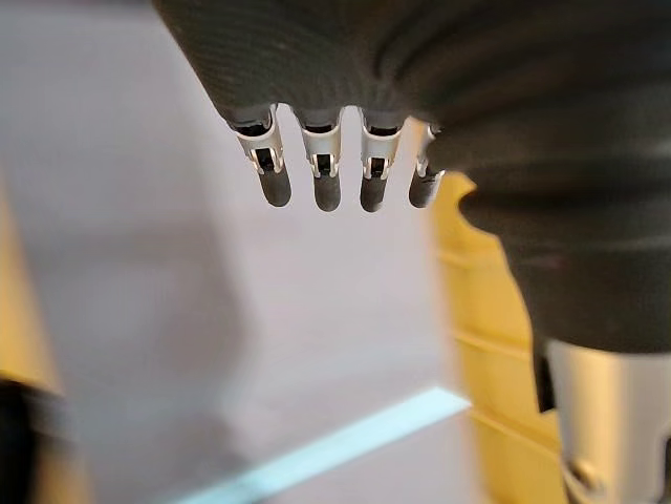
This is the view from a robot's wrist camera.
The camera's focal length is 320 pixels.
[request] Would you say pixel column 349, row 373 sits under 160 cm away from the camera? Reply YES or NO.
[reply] YES
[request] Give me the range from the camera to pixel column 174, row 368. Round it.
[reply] 68 cm
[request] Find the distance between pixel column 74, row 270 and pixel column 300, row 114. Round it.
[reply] 72 cm
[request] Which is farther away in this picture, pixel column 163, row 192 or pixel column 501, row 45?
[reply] Pixel column 163, row 192
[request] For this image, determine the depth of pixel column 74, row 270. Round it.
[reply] 59 cm
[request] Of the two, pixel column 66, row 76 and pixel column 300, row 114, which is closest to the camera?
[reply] Pixel column 300, row 114
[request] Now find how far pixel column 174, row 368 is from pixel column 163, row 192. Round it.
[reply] 38 cm
